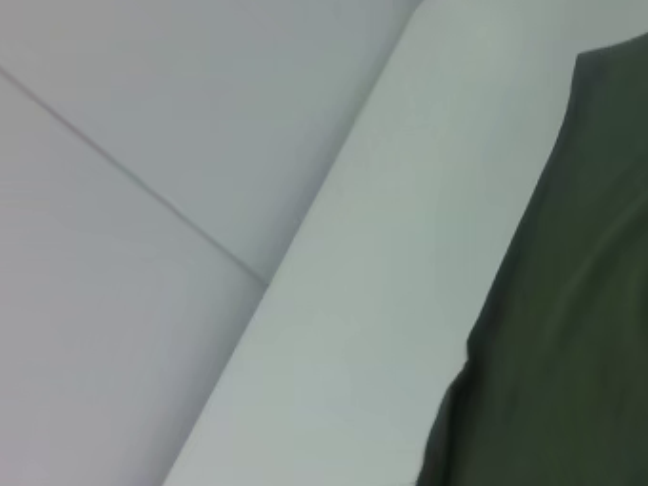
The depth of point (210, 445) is 841 millimeters.
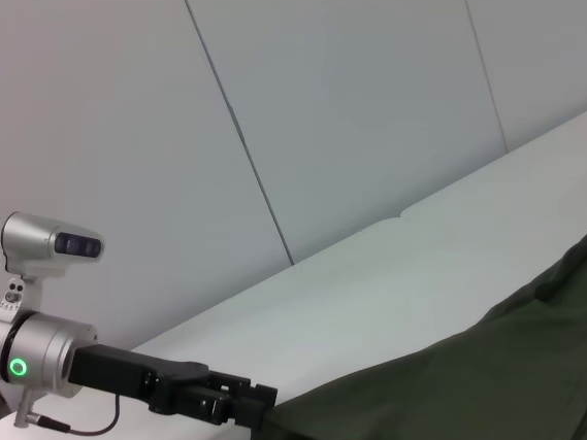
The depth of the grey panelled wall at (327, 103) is 868 millimeters.
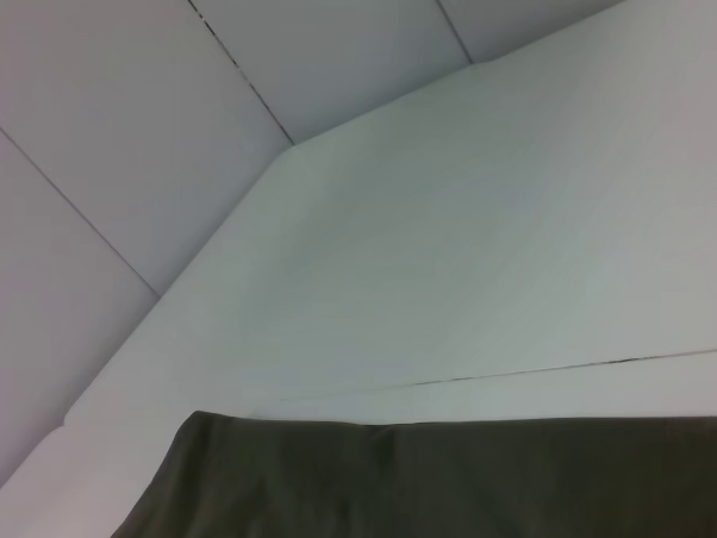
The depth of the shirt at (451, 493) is 406 millimeters.
